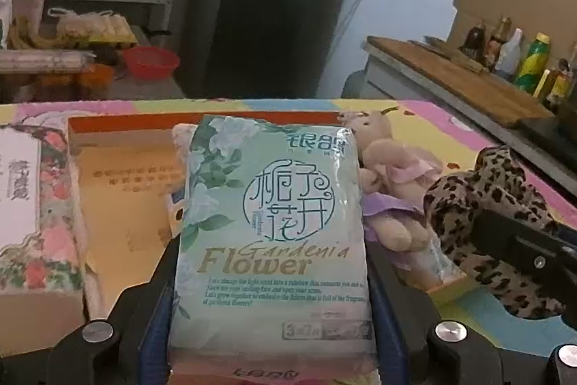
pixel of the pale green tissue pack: (273, 241)
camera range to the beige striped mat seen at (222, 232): not in frame
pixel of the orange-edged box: (123, 183)
